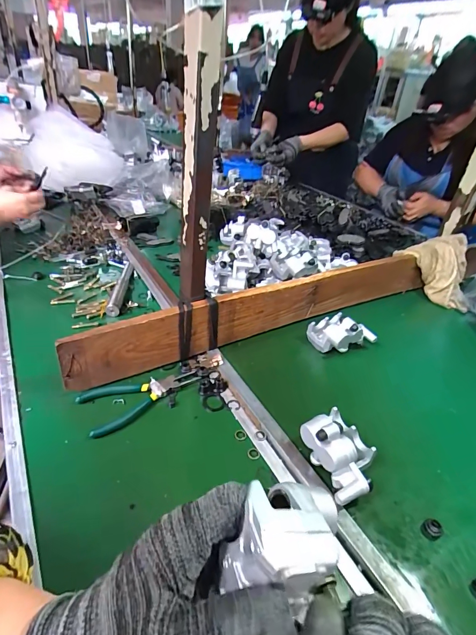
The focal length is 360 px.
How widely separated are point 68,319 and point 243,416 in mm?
375

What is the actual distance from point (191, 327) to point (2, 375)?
26.9cm

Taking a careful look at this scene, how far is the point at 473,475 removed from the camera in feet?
1.506

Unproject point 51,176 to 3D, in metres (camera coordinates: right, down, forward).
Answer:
(-0.552, -0.419, 1.060)

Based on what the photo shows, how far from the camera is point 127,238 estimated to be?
88.7cm

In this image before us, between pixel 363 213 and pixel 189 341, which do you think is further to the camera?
pixel 363 213

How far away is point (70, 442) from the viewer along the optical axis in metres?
0.433

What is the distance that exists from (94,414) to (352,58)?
151.2 cm

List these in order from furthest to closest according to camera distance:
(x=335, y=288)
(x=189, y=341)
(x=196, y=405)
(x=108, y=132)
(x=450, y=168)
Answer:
(x=108, y=132)
(x=450, y=168)
(x=335, y=288)
(x=189, y=341)
(x=196, y=405)

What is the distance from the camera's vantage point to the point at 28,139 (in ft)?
4.111

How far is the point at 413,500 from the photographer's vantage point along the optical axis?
1.370ft

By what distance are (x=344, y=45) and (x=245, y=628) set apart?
5.703 feet

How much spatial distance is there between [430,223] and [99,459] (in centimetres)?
131.8

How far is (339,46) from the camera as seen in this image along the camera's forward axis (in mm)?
1389

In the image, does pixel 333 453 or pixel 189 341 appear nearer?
pixel 333 453

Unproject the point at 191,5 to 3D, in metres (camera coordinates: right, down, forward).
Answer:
(-0.047, -0.316, 0.362)

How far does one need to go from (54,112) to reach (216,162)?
25.33 inches

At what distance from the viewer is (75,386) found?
0.474m

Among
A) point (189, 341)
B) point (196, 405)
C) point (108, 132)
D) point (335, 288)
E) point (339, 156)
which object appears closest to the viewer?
point (196, 405)

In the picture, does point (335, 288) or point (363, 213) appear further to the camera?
point (363, 213)

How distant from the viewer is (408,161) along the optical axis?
1305 millimetres

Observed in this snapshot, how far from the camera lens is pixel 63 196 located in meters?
1.064

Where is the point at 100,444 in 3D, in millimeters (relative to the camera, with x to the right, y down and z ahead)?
(-169, 156, 439)
